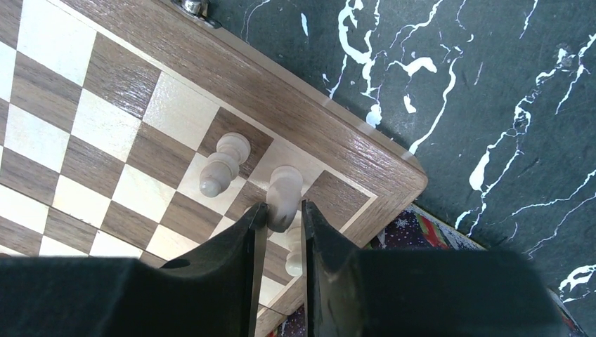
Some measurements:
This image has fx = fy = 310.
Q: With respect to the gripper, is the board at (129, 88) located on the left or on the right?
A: left
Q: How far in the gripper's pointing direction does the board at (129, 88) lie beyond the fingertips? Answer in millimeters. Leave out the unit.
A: 43
